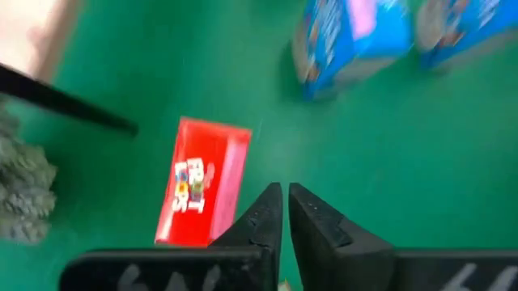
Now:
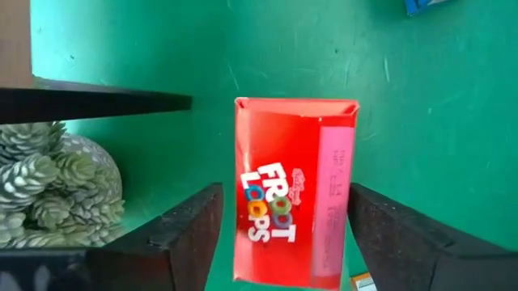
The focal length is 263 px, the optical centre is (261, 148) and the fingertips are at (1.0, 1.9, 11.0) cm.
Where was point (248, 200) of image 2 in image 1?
[176, 182]
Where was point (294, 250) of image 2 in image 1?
[200, 219]
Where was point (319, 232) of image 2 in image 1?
[218, 207]
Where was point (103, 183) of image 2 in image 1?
[42, 178]
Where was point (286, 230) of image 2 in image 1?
[198, 203]
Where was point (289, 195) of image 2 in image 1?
[204, 180]
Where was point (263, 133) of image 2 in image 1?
[194, 139]
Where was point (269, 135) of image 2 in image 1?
[197, 140]
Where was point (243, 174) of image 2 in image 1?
[177, 163]
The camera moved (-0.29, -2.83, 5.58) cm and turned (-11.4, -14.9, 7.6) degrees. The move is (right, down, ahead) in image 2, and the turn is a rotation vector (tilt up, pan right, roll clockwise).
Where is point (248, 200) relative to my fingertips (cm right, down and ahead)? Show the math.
Same point in image 1: (176, 182)
Lens distortion: small
Without the rotation = (176, 182) rotated by (11.4, 14.9, -7.6) degrees = (249, 135)
Disparity in y = 135 - 200 = -65 px
Pixels from centre = 135 - 148 = -13 px
Depth = (focal length * move down - pixels from centre * move ahead) / disparity = (263 * (-2.83) - (-13) * 5.58) / (-65) = (-744.29 - (-72.54)) / (-65) = -671.75 / (-65) = 10.3 cm
Right of the camera = (x - centre x) * depth / focal length = (248 - 261) * 10.3 / 263 = -0.5 cm
Down from the camera = (y - centre y) * depth / focal length = (200 - 148) * 10.3 / 263 = 2.0 cm
From the fingertips = (right, down, depth) - fingertips = (-0.5, 2.0, 10.3) - (1.0, 1.9, 11.0) = (-1.5, 0.1, -0.7) cm
Between the fingers? yes
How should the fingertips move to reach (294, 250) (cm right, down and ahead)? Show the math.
Same point in image 1: (200, 219)
Lens distortion: small
Without the rotation = (200, 219) rotated by (11.4, 14.9, -7.6) degrees = (276, 167)
Disparity in y = 167 - 250 = -83 px
Pixels from centre = 167 - 148 = 19 px
Depth = (focal length * move down - pixels from centre * move ahead) / disparity = (263 * (-2.83) - 19 * 5.58) / (-83) = (-744.29 - 106.02) / (-83) = -850.31 / (-83) = 10.2 cm
Right of the camera = (x - centre x) * depth / focal length = (294 - 261) * 10.2 / 263 = 1.3 cm
Down from the camera = (y - centre y) * depth / focal length = (250 - 148) * 10.2 / 263 = 4.0 cm
From the fingertips = (right, down, depth) - fingertips = (1.3, 4.0, 10.2) - (1.0, 1.9, 11.0) = (0.3, 2.1, -0.8) cm
Between the fingers? maybe
